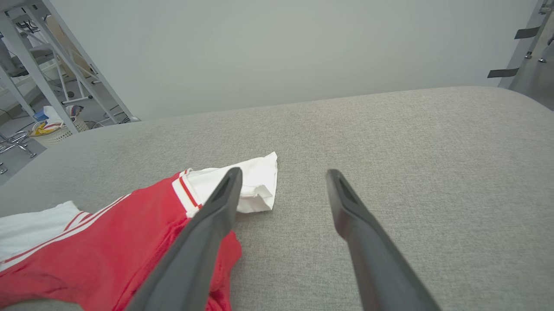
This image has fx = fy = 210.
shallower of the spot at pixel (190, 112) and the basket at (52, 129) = the spot at pixel (190, 112)
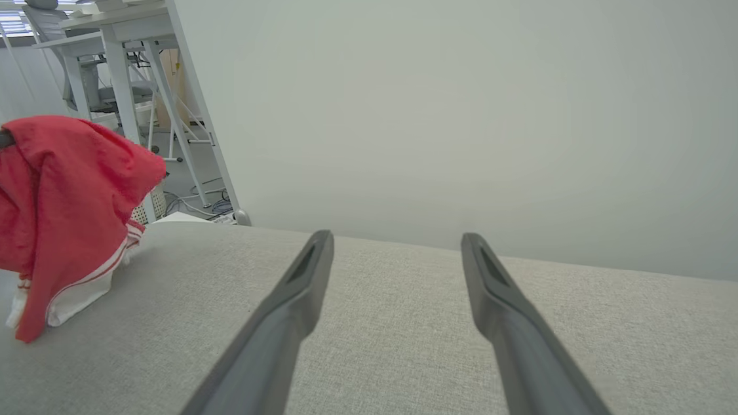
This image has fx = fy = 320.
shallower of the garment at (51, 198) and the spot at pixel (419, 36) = the garment at (51, 198)
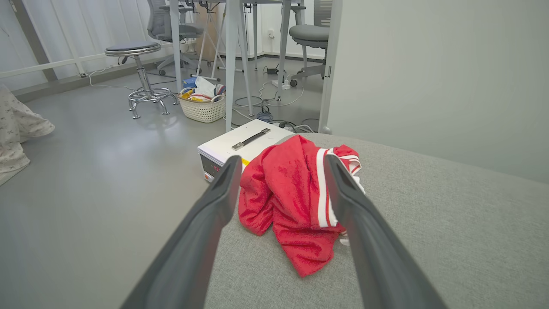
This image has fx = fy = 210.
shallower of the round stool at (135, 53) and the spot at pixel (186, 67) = the round stool at (135, 53)
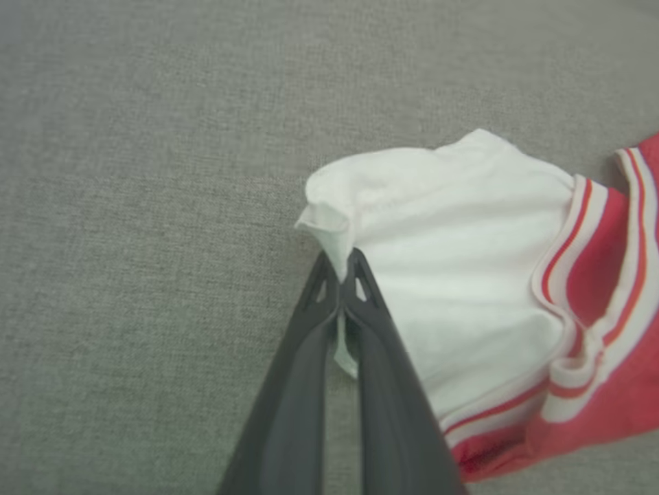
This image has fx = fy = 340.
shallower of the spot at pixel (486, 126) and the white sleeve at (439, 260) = the white sleeve at (439, 260)
